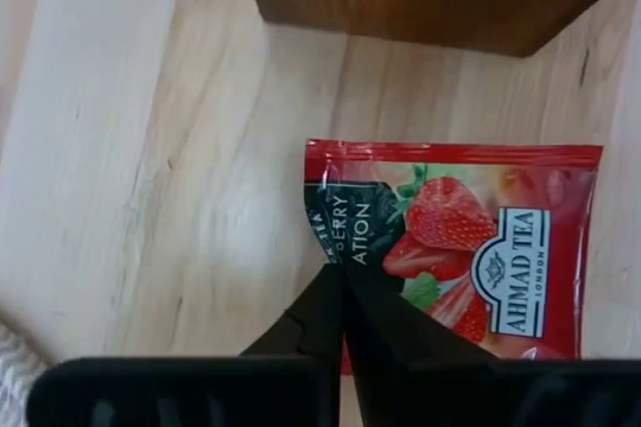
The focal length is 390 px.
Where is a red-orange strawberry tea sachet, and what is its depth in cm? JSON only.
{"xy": [458, 215], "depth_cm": 8.6}
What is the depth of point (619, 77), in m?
0.09
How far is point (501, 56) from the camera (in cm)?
8.6
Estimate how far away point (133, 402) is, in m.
0.04
